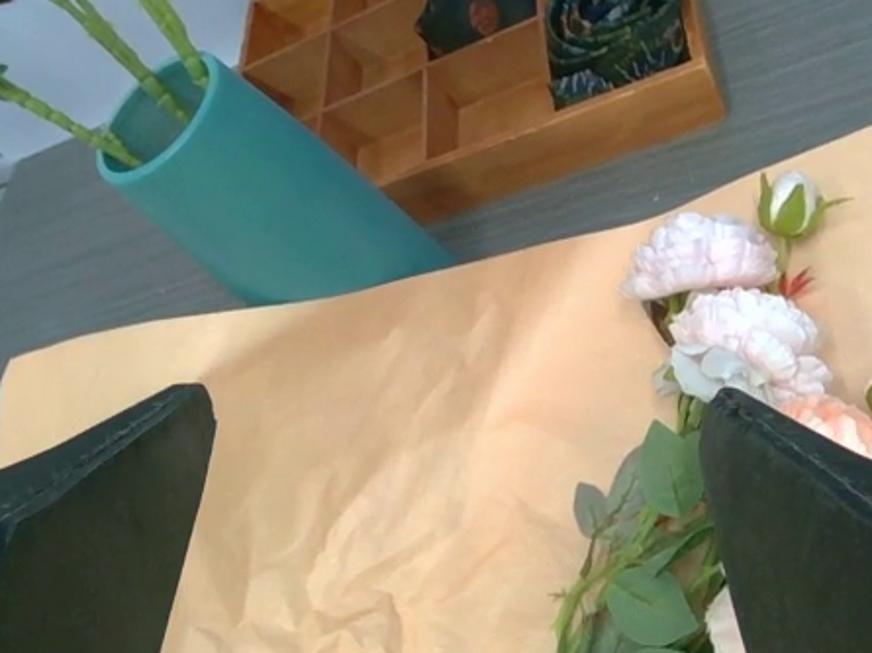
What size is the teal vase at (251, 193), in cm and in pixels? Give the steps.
Actual size ≈ 13.7 cm
Opposite edges: (133, 90), (360, 289)
Size in the image = √((360 - 133)² + (289 - 90)²) = 302 px
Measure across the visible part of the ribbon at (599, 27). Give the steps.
Actual size ≈ 7.4 cm
Opposite edges: (547, 33), (680, 19)
Size in the image = √((680 - 547)² + (33 - 19)²) = 134 px
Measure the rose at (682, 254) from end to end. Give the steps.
Actual size ≈ 6.3 cm
Opposite edges: (633, 260), (770, 244)
Size in the image = √((770 - 633)² + (260 - 244)²) = 138 px
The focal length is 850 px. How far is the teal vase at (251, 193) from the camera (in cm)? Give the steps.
Distance from the camera = focal length × actual size / size in the image = 850 × 13.7 / 302 = 38.6 cm
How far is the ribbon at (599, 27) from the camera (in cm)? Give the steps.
Distance from the camera = focal length × actual size / size in the image = 850 × 7.4 / 134 = 46.9 cm
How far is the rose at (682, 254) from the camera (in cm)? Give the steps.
Distance from the camera = focal length × actual size / size in the image = 850 × 6.3 / 138 = 38.8 cm
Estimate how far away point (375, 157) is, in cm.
59.8
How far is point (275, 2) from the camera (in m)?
0.70
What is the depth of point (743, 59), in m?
0.50
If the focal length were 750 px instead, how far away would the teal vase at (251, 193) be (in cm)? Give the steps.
Distance from the camera = focal length × actual size / size in the image = 750 × 13.7 / 302 = 34.0 cm
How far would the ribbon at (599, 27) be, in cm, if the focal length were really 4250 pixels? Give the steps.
Distance from the camera = focal length × actual size / size in the image = 4250 × 7.4 / 134 = 234.7 cm
